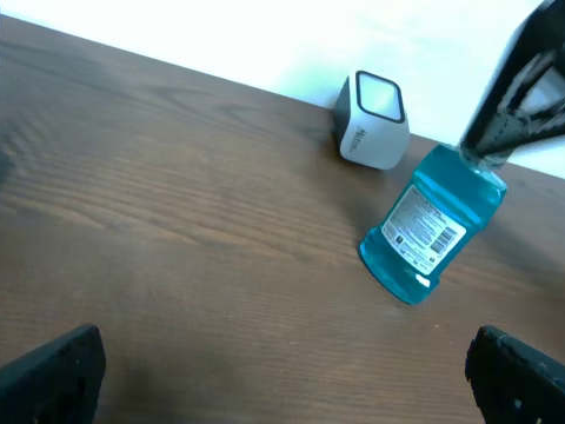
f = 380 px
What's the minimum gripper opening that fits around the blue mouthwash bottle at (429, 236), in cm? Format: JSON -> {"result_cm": 6.4}
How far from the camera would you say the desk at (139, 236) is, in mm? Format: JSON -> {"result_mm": 306}
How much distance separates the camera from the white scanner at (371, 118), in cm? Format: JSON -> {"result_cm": 48.1}
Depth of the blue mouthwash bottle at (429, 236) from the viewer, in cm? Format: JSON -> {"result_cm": 31.2}
